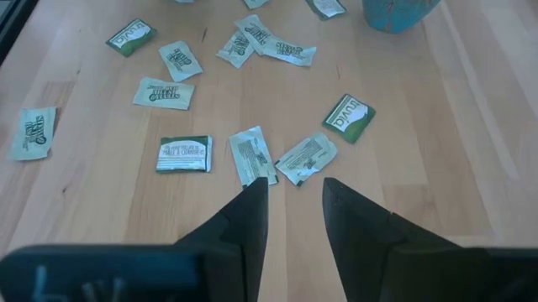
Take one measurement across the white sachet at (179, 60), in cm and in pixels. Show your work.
Actual size ≈ 3.4 cm
Opposite edges: (167, 67), (193, 53)
Size in the image = √((193 − 167)² + (67 − 53)²) = 30 px
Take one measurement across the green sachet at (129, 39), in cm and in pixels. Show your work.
Actual size ≈ 5.1 cm
Opposite edges: (116, 50), (147, 25)
Size in the image = √((147 − 116)² + (50 − 25)²) = 40 px
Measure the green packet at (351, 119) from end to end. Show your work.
Actual size ≈ 4.0 cm
Opposite edges: (333, 107), (364, 128)
Size in the image = √((364 − 333)² + (128 − 107)²) = 37 px
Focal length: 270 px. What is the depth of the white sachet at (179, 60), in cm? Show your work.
Distance from the camera = focal length × actual size / size in the image = 270 × 3.4 / 30 = 30.6 cm
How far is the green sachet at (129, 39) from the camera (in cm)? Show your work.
Distance from the camera = focal length × actual size / size in the image = 270 × 5.1 / 40 = 34.4 cm
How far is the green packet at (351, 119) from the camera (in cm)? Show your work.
Distance from the camera = focal length × actual size / size in the image = 270 × 4.0 / 37 = 29.2 cm
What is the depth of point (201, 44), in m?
0.337
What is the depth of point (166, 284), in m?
0.036
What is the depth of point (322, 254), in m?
0.234
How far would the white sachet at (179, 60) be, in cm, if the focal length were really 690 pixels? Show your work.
Distance from the camera = focal length × actual size / size in the image = 690 × 3.4 / 30 = 78.2 cm
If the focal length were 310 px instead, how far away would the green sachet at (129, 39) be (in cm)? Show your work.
Distance from the camera = focal length × actual size / size in the image = 310 × 5.1 / 40 = 39.5 cm
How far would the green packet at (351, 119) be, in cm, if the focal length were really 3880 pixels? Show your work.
Distance from the camera = focal length × actual size / size in the image = 3880 × 4.0 / 37 = 419.5 cm
